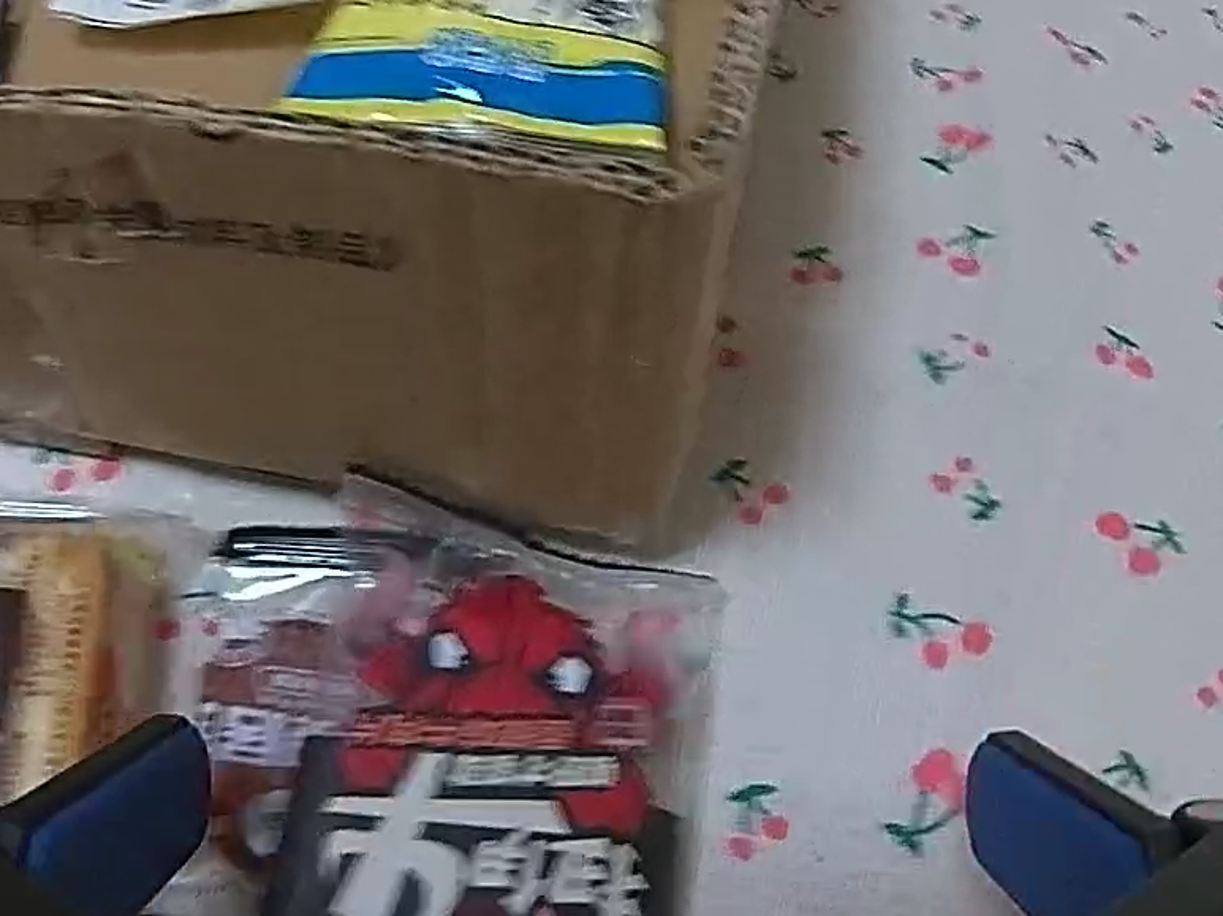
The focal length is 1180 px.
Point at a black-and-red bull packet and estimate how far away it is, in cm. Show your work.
Location: (478, 886)
Edges: (300, 767), (682, 843)
Apparent size = sqrt((682 - 300)^2 + (843 - 767)^2) = 389 px
Actual size: about 5.0 cm
Distance from the camera = focal length * actual size / apparent size = 1180 * 5.0 / 389 = 15.2 cm
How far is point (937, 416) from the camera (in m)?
0.207
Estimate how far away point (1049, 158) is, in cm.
25.0
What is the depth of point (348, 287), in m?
0.143
